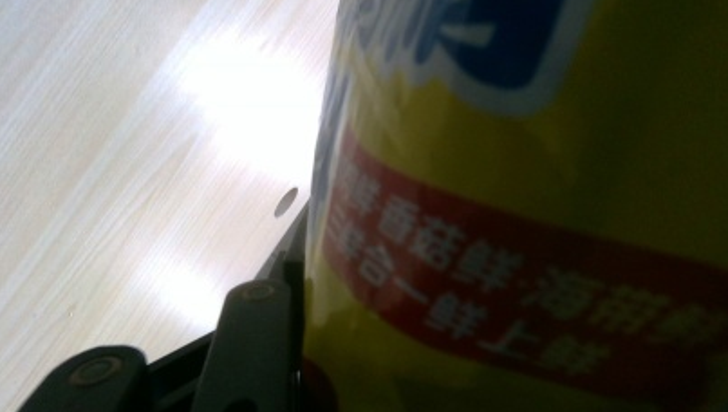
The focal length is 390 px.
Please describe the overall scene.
A yellow plastic package with a red band of Chinese characters and a blue and white design fills the right side of the view. Dark gripper parts are visible at the lower left, in front of a pale wood-grain surface with bright reflections.
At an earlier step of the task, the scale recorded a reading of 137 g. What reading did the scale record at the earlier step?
The scale recorded a reading of 137 g.
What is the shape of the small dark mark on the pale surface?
An elongated oval.
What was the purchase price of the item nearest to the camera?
The purchase price cannot be determined from the photo.
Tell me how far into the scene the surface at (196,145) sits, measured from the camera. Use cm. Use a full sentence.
In camera coordinates, the surface at (196,145) has a depth of 28.1 cm.
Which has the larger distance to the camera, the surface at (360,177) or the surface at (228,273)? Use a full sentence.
Ranking the surface at (360,177) and the surface at (228,273) by depth, the farther comes out as the surface at (228,273).
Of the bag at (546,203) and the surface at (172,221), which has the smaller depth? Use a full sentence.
Checking the bag at (546,203) against the surface at (172,221), the one with less depth is the bag at (546,203).
